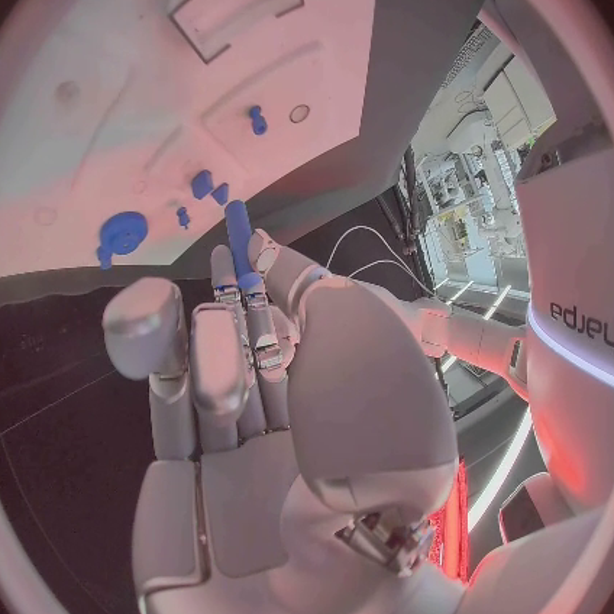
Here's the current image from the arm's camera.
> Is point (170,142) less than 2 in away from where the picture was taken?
Nope
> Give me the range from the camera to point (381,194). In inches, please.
26.3 in
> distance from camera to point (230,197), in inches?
10.1 in
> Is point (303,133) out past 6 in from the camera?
Yep
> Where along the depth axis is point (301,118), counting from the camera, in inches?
7.0 in
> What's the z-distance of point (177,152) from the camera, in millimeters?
138 mm
